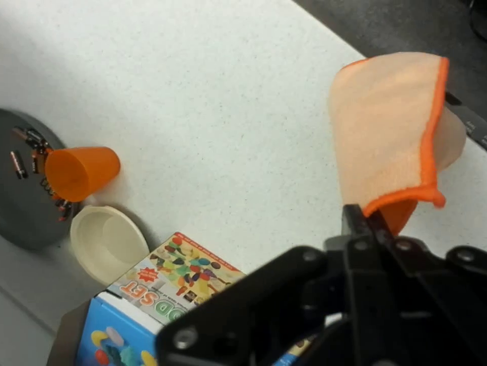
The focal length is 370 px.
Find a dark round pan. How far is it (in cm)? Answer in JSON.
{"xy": [13, 204], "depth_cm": 69.1}
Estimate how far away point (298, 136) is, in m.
0.499
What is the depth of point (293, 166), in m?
0.514
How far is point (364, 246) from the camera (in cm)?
12.7
